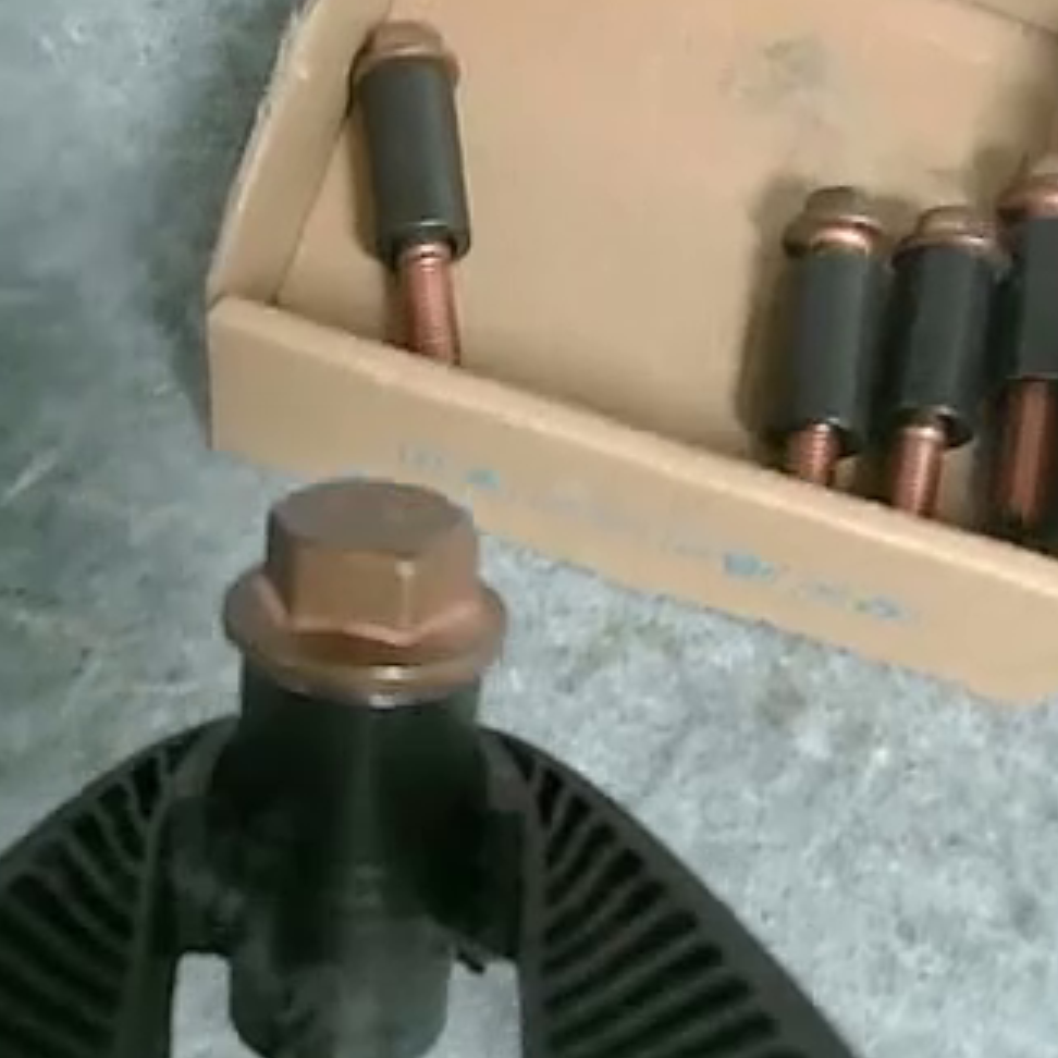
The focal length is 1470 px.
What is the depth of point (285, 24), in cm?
29.2
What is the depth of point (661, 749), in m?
0.248
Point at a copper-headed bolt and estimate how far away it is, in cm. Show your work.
Pixel: (406, 73)
Edges: (372, 195), (463, 187)
Span in the image = √((463 − 372)² + (195 − 187)²) = 91 px
Real span ≈ 1.6 cm
Depth = focal length × real span / span in the image = 1470 × 1.6 / 91 = 25.8 cm
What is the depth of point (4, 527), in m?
0.248
